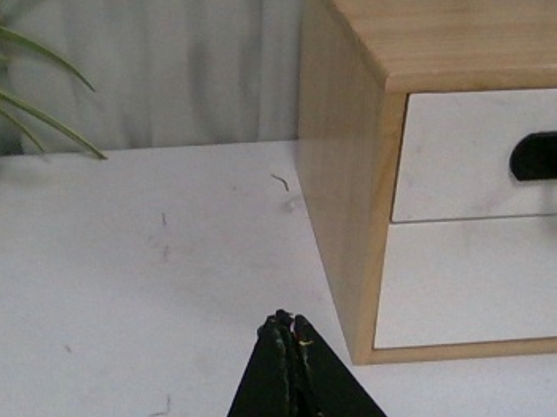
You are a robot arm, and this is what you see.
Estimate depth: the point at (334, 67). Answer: 45.4 cm
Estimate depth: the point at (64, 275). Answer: 52.4 cm
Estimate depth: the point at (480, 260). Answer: 39.9 cm
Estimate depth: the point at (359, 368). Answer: 44.6 cm
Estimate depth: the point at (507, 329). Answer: 44.0 cm
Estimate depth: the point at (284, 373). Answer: 8.5 cm
